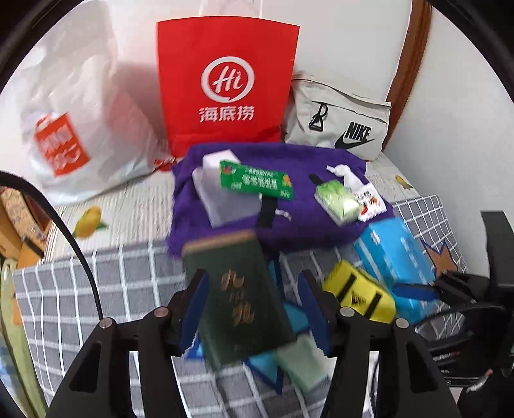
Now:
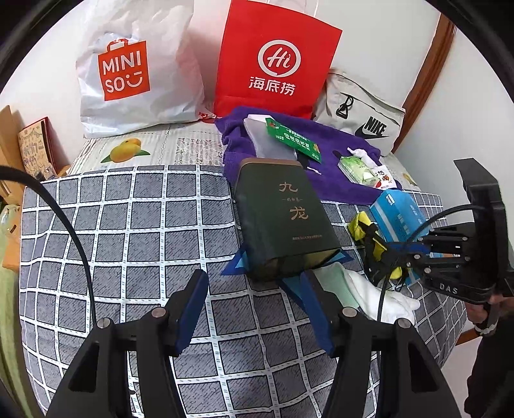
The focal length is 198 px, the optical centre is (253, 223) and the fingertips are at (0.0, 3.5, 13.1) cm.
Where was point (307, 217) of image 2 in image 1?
[253, 318]
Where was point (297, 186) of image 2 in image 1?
[243, 273]
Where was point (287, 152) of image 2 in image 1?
[250, 200]
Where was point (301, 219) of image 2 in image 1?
[245, 323]
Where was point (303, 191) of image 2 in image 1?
[250, 278]
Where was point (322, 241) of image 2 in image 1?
[271, 341]
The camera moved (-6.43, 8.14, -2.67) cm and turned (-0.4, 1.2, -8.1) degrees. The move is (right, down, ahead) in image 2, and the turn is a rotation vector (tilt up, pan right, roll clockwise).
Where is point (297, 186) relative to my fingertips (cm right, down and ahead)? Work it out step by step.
Same point in image 1: (243, 273)
Lens distortion: small
With the camera's turn undone = (243, 273) rotated by (0.4, -1.2, 8.1) degrees = (232, 269)
Parallax in y = 269 - 186 = 83 px
Pixels from centre = 269 - 223 = 46 px
Depth = (focal length · move down - pixels from centre · move ahead) / parallax = (198 · 8.14 - 46 · (-2.67)) / 83 = (1611.72 - (-122.82)) / 83 = 1734.54 / 83 = 20.9 cm
Right of the camera ≈ 4.8 cm
Down from the camera ≈ -4.0 cm
From the fingertips = (right, down, depth) - fingertips = (4.8, -4.0, 20.9) - (0.0, 3.5, 13.1) = (4.8, -7.5, 7.8) cm
Between the fingers? no
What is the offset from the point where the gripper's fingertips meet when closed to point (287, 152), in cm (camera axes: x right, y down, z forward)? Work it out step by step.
Same point in image 1: (250, 200)
Lens distortion: too large to triangulate
Depth ≈ 31.0 cm
Right of the camera ≈ 5.6 cm
Down from the camera ≈ -11.8 cm
From the fingertips = (right, down, depth) - fingertips = (5.6, -11.8, 31.0) - (0.0, 3.5, 13.1) = (5.6, -15.3, 17.9) cm
Between the fingers? no
